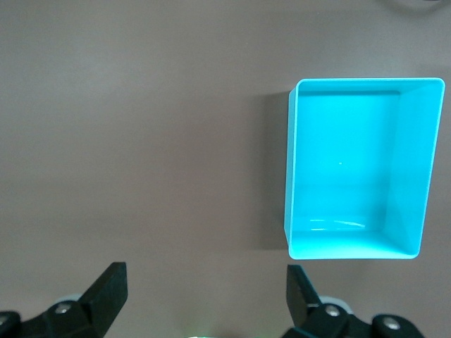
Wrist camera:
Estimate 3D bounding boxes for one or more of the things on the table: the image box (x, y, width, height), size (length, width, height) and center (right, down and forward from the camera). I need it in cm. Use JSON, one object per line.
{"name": "blue plastic bin", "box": [285, 78, 160, 181], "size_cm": [32.3, 24.7, 9.3], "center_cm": [23.9, -0.1, 52.0]}

